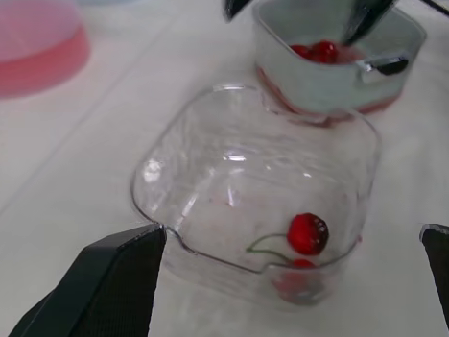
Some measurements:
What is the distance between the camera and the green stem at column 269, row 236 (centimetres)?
30.2 centimetres or so.

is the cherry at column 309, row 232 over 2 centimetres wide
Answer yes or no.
yes

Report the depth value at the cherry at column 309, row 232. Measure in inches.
The camera is 11.1 inches from the cherry at column 309, row 232.

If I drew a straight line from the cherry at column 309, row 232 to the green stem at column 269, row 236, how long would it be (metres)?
It comes to 0.036 metres.

